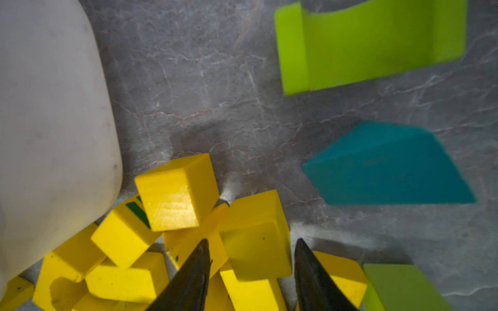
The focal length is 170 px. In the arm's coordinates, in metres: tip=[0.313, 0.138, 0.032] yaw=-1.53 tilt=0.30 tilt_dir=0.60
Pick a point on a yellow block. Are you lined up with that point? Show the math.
Yellow block: at (177, 188)
Where the gripper would land: (251, 250)
Offset right in the picture ≈ -0.035 m
Offset up in the picture ≈ 0.035 m
Picture right, in the arm's axes = (cos(yaw), sin(yaw)) = (cos(-1.53), sin(-1.53)) = (0.041, -0.999)
Picture up, in the arm's axes = (-sin(yaw), cos(yaw)) = (0.999, 0.041)
Move = offset right × picture right + offset up × picture up = -0.035 × (0.041, -0.999) + 0.035 × (0.999, 0.041) = (0.034, 0.036) m
Goal = tip + move = (0.313, 0.138) + (0.034, 0.036) = (0.347, 0.174) m
Length of the move = √(0.034² + 0.036²) = 0.050 m
Lined up (within 0.02 m)? 0.050 ≥ 0.02, so no
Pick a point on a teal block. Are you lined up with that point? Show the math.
Teal block: at (388, 163)
Where the gripper would land: (251, 250)
Offset right in the picture ≈ 0.054 m
Offset up in the picture ≈ 0.052 m
Picture right, in the arm's axes = (cos(yaw), sin(yaw)) = (cos(-1.53), sin(-1.53)) = (0.041, -0.999)
Picture up, in the arm's axes = (-sin(yaw), cos(yaw)) = (0.999, 0.041)
Move = offset right × picture right + offset up × picture up = 0.054 × (0.041, -0.999) + 0.052 × (0.999, 0.041) = (0.054, -0.052) m
Goal = tip + move = (0.313, 0.138) + (0.054, -0.052) = (0.367, 0.086) m
Length of the move = √(0.054² + (-0.052)²) = 0.075 m
Lined up (within 0.02 m)? 0.075 ≥ 0.02, so no
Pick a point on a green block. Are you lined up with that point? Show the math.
Green block: at (376, 39)
Where the gripper would land: (251, 250)
Offset right in the picture ≈ 0.050 m
Offset up in the picture ≈ 0.096 m
Picture right, in the arm's axes = (cos(yaw), sin(yaw)) = (cos(-1.53), sin(-1.53)) = (0.041, -0.999)
Picture up, in the arm's axes = (-sin(yaw), cos(yaw)) = (0.999, 0.041)
Move = offset right × picture right + offset up × picture up = 0.050 × (0.041, -0.999) + 0.096 × (0.999, 0.041) = (0.098, -0.046) m
Goal = tip + move = (0.313, 0.138) + (0.098, -0.046) = (0.411, 0.092) m
Length of the move = √(0.098² + (-0.046)²) = 0.108 m
Lined up (within 0.02 m)? 0.108 ≥ 0.02, so no
